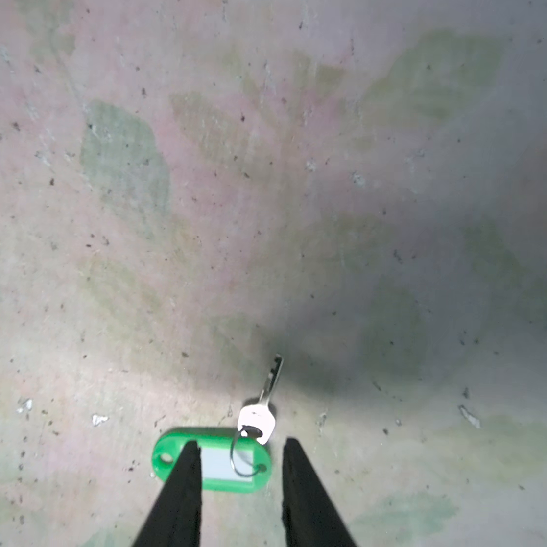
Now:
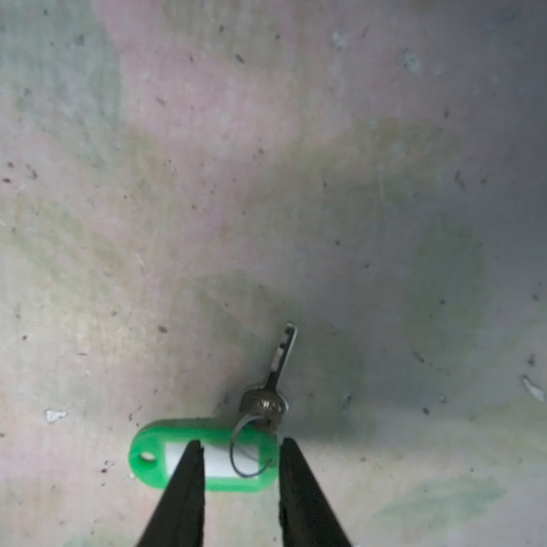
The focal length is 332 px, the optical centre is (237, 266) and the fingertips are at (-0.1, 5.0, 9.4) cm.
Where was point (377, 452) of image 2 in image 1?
[348, 466]
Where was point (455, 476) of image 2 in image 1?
[414, 492]
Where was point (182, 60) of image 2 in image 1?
[210, 175]
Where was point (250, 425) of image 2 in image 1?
[247, 435]
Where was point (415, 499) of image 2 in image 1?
[382, 511]
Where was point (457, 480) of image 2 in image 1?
[416, 496]
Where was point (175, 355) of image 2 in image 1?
[192, 375]
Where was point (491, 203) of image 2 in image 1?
[421, 272]
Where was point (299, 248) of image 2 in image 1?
[285, 299]
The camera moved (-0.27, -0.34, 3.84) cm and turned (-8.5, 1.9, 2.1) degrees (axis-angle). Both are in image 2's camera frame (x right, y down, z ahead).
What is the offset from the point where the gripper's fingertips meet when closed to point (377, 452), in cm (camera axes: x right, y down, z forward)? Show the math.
In image 1: (348, 466)
Lens distortion: small, but non-square pixels can throw off triangulation
Depth by eye ≈ 10.9 cm
Right of the camera ≈ 4.6 cm
Down from the camera ≈ 5.7 cm
From the fingertips = (right, down, depth) - fingertips = (4.6, 5.7, 10.9) - (-0.1, 5.0, 9.4) = (4.7, 0.7, 1.5) cm
Between the fingers? maybe
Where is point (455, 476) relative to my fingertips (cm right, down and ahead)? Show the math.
In image 1: (414, 492)
Lens distortion: small
Without the rotation = (414, 492) rotated by (8.5, -1.9, -2.1) degrees = (393, 418)
Disparity in x = 393 - 455 = -62 px
Pixels from centre = 393 - 237 = 156 px
Depth = (focal length × move right - pixels from centre × move ahead) / disparity = (332 × (-0.27) - 156 × 3.84) / (-62) = (-89.64 - 599.04) / (-62) = -688.68 / (-62) = 11.1 cm
Right of the camera ≈ 7.3 cm
Down from the camera ≈ 6.5 cm
From the fingertips = (right, down, depth) - fingertips = (7.3, 6.5, 11.1) - (-0.1, 5.0, 9.4) = (7.4, 1.5, 1.7) cm
Between the fingers? no
